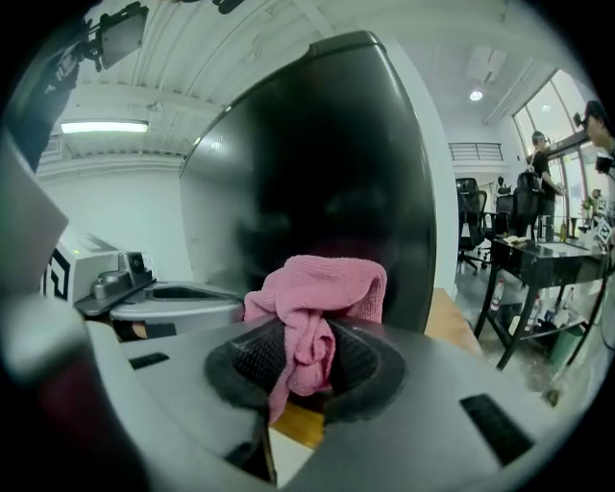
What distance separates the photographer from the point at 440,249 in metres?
0.68

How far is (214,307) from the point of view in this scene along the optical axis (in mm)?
89

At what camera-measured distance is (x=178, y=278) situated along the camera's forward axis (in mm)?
2349

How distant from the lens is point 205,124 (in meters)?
1.67

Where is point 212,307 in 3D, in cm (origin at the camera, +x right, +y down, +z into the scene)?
(-6.6, 4.6, 8.9)

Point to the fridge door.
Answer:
[327,162]

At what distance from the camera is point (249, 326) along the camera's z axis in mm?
75

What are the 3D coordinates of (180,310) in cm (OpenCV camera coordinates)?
(-8.3, 4.6, 7.4)

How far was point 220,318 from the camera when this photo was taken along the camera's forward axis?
91mm

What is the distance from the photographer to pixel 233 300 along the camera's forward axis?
10.5 centimetres

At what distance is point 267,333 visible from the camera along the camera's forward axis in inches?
3.08
